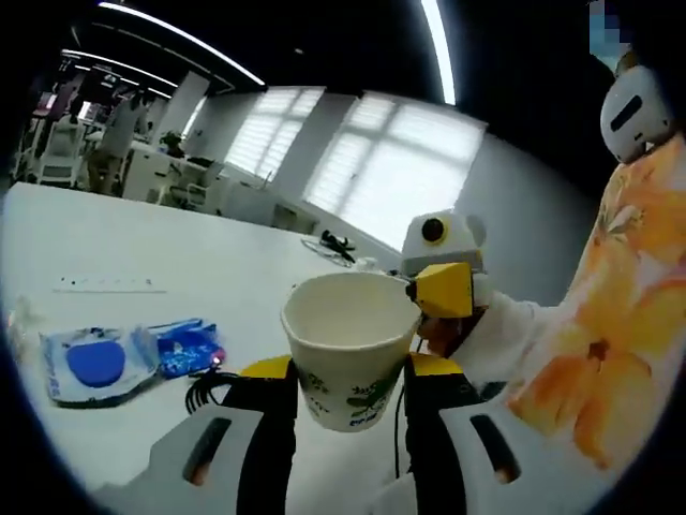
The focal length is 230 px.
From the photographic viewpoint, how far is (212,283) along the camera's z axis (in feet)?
1.651

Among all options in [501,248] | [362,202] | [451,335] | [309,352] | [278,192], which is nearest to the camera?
[309,352]

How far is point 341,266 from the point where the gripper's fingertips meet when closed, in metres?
1.214

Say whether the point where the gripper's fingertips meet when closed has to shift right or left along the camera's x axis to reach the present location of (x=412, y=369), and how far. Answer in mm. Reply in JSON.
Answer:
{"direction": "right", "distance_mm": 29}

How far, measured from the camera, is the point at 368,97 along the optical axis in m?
2.604

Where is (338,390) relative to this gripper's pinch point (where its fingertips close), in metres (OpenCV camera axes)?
(-0.003, 0.005, -0.042)

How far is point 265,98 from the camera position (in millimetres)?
3539

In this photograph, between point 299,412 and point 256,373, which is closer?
point 256,373

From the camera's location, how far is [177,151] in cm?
234.7

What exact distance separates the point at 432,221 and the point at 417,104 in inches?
115.14

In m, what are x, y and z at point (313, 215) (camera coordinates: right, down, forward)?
(-0.456, -0.498, 2.722)

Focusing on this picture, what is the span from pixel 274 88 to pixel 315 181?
268.7 centimetres

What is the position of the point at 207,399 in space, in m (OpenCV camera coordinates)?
(-0.202, 0.203, 0.224)

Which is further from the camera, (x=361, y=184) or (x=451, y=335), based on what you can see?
(x=361, y=184)

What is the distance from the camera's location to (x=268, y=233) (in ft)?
4.000

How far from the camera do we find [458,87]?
1.822 metres

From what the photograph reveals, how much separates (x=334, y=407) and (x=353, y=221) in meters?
2.528

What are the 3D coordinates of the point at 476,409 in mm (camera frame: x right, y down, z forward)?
(40, 49, 52)

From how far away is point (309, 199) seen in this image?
284.8 cm

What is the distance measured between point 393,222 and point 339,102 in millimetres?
2027

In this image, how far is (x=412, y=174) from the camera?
232.3cm

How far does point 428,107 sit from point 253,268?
2751mm

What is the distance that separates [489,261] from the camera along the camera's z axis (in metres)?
1.923

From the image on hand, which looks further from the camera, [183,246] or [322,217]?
[322,217]

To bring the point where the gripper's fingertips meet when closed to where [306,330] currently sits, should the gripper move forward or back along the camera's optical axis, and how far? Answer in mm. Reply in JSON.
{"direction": "back", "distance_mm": 27}

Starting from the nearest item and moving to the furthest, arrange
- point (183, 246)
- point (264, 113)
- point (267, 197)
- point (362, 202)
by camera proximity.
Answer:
point (183, 246)
point (267, 197)
point (362, 202)
point (264, 113)

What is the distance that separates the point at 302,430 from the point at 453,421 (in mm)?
323
